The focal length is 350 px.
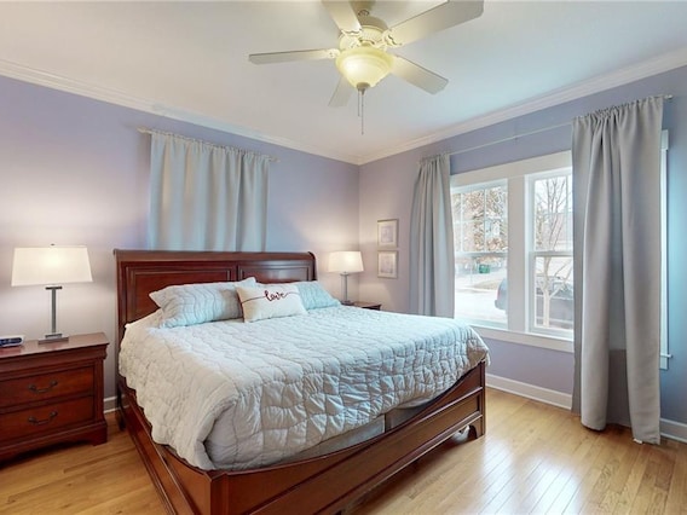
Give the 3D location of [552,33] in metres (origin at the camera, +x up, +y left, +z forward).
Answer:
(1.37, -1.28, 2.09)

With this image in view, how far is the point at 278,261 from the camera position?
12.2 feet

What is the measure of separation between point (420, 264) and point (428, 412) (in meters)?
2.03

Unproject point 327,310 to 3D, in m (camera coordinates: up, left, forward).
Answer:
(-0.49, 0.15, 3.19)

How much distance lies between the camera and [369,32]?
1.78 m

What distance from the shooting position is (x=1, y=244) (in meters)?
2.46

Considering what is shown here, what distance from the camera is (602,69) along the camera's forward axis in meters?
2.49

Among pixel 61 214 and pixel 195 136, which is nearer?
pixel 61 214

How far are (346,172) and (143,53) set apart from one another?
269 centimetres

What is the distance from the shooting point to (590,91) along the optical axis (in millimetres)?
2696

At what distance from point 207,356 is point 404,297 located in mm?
2878

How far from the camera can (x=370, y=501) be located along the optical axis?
5.87 feet

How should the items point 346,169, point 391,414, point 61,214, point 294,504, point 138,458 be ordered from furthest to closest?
point 346,169 → point 61,214 → point 138,458 → point 391,414 → point 294,504

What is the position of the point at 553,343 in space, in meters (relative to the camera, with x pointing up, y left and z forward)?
(-0.75, -1.81, 2.95)

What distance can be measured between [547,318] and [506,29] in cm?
234

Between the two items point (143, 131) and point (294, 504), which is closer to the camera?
point (294, 504)

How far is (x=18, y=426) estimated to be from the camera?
83.7 inches

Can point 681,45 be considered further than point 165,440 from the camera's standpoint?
Yes

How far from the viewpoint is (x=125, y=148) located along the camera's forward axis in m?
2.95

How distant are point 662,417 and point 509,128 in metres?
2.57

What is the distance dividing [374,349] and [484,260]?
2.22 m

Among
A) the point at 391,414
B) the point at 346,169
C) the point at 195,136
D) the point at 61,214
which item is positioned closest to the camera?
the point at 391,414

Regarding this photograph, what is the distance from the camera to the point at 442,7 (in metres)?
1.45
